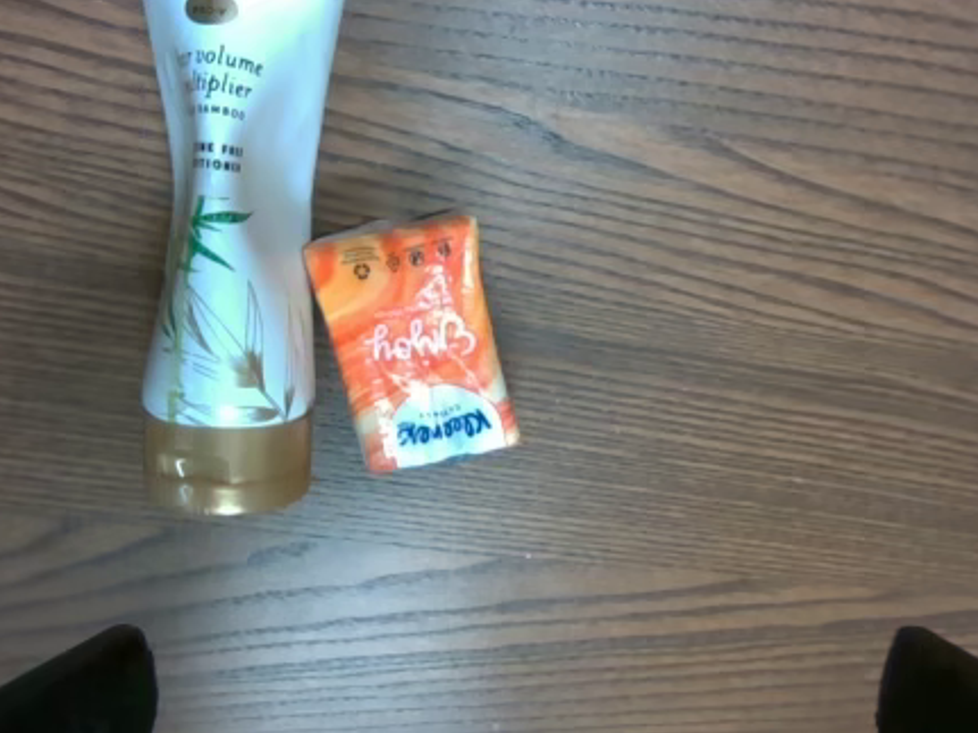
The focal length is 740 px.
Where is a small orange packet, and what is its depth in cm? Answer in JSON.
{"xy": [393, 271], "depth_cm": 21.5}
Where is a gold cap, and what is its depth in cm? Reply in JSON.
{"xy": [221, 470], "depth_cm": 20.3}
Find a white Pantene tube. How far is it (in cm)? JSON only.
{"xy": [241, 46], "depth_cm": 17.2}
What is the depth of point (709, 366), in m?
0.271
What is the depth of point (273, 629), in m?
0.281
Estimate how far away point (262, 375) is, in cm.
19.7
